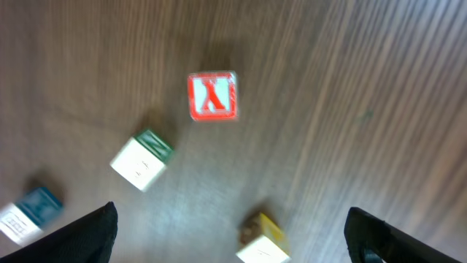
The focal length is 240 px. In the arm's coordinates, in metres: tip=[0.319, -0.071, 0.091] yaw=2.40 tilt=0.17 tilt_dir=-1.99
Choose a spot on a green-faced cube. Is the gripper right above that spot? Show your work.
Green-faced cube: at (139, 163)
Spot straight below the gripper: (238, 140)
Offset right in the picture ≈ -0.071 m
Offset up in the picture ≈ -0.010 m
Picture right, in the arm's axes = (cos(yaw), sin(yaw)) = (cos(2.40), sin(2.40)) = (-0.737, 0.675)
Picture up, in the arm's axes = (-sin(yaw), cos(yaw)) = (-0.675, -0.737)
Move = offset right · picture right + offset up · picture up = -0.071 · (-0.737, 0.675) + (-0.010) · (-0.675, -0.737) = (0.059, -0.041) m
Goal = tip + move = (0.319, -0.071) + (0.059, -0.041) = (0.378, -0.112) m
Length of the move = √(0.059² + (-0.041)²) = 0.072 m
Lined up (within 0.02 m)? 0.072 ≥ 0.02, so no
